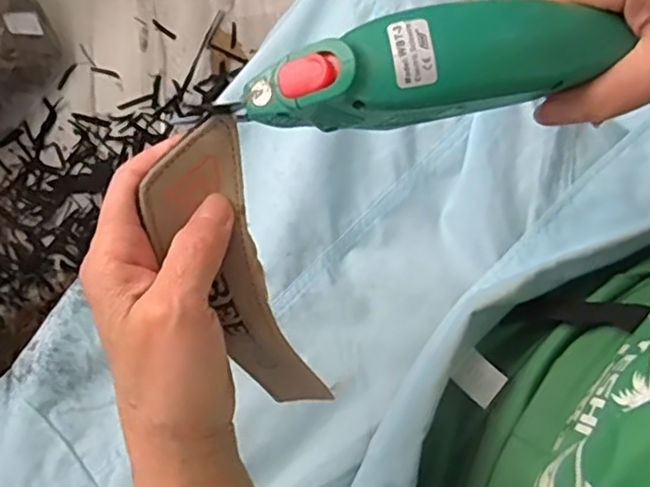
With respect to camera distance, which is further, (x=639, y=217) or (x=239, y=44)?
(x=239, y=44)

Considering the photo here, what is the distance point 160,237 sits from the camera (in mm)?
258

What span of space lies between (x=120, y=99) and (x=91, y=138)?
0.08m

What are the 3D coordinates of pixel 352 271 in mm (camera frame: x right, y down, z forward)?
(20, 20, 444)

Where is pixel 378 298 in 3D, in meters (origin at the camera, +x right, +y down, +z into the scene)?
(0.037, 0.039, 0.439)

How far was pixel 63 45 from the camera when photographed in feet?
3.25

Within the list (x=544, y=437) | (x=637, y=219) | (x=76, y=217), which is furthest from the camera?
(x=76, y=217)

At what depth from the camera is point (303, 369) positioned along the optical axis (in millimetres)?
295

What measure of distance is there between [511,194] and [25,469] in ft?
1.18

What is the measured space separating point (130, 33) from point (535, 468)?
3.001 feet

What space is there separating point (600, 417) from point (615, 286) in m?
0.13

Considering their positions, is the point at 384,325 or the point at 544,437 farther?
the point at 384,325

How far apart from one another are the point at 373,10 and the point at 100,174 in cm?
62.0

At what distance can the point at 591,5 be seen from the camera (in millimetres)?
260

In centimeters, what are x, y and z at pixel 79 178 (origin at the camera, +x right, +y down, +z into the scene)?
(-37.7, -10.0, 95.2)

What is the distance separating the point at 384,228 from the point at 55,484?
27.3 centimetres

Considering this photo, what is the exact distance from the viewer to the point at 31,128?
97.0 centimetres

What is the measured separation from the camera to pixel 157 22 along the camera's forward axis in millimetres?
1009

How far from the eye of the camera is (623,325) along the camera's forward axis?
0.36 m

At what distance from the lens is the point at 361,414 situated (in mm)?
407

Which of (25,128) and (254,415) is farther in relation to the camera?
(25,128)

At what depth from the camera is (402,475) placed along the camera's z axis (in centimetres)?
35.6

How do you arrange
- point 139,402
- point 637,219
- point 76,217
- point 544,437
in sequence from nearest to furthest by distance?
point 139,402
point 544,437
point 637,219
point 76,217
